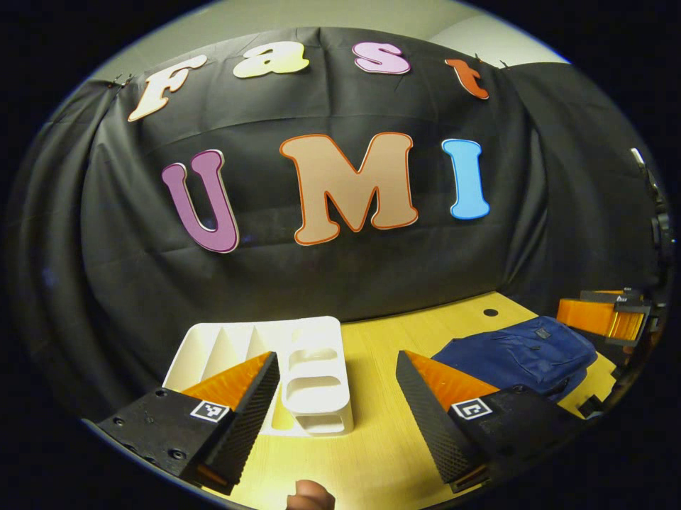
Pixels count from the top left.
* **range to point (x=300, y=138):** 0.40 metres.
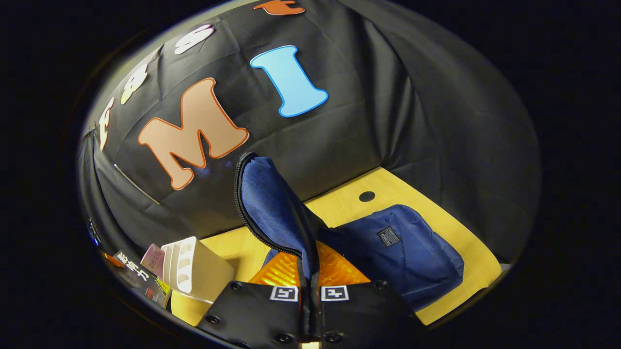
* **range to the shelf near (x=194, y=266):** 0.24 metres.
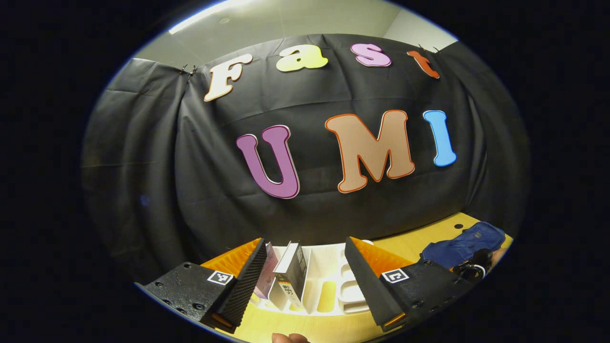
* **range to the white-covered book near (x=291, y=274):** 0.27 metres.
